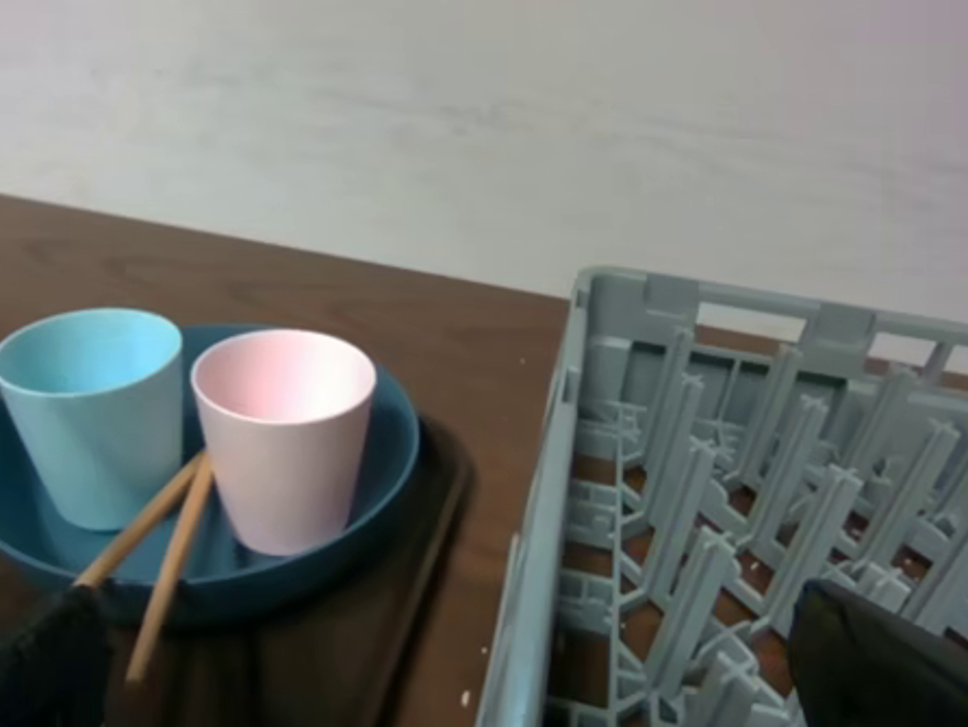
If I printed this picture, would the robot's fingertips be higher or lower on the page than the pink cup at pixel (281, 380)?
lower
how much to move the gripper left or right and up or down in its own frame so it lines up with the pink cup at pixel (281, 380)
left: 71 millimetres / down: 60 millimetres
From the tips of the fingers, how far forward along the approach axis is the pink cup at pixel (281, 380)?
223 millimetres
